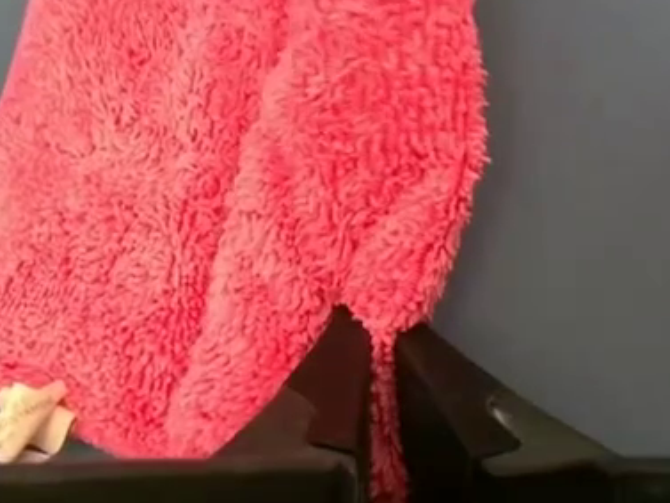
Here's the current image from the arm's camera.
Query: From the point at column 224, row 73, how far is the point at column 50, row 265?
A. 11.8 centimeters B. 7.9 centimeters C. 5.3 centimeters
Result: C.
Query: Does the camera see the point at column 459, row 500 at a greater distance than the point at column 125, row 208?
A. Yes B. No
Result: B.
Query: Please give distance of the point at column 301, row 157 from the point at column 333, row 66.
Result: 1.7 centimeters
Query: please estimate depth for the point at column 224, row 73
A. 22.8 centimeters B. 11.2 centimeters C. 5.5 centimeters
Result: B.
